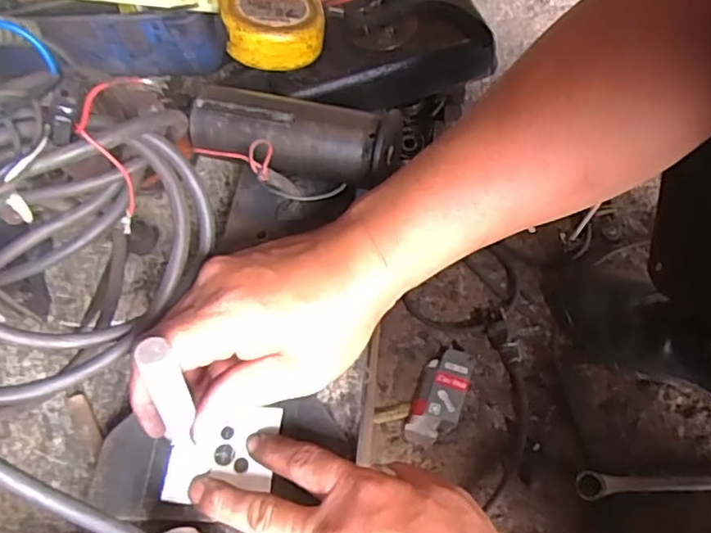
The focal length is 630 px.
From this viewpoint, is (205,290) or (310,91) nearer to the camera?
(205,290)

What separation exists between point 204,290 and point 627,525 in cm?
52.1

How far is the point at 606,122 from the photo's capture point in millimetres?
296

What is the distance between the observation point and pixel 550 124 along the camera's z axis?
0.301 m

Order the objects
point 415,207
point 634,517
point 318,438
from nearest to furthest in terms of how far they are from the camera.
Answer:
point 415,207
point 318,438
point 634,517

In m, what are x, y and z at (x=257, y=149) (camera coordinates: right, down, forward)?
(-0.056, -0.068, 0.364)

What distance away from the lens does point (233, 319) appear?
292 mm

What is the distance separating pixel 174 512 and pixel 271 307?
0.146 meters

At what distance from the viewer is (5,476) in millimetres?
261

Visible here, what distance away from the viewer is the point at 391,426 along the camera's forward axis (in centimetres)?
68.7

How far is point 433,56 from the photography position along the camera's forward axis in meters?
0.467

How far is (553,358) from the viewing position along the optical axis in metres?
0.692

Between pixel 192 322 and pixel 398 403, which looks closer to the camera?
pixel 192 322

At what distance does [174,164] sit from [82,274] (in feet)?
0.580

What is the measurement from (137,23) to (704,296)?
53.0 cm

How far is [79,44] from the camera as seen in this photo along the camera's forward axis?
1.671ft

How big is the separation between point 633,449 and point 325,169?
471 mm

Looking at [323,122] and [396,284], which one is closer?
[396,284]

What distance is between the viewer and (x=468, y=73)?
48.4 cm

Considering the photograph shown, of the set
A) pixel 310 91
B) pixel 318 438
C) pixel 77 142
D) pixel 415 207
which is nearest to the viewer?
pixel 77 142

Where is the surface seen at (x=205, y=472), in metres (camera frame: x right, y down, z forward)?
(-0.084, 0.116, 0.367)

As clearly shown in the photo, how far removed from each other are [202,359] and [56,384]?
70 mm

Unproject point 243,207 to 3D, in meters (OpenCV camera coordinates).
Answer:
(-0.072, -0.039, 0.414)
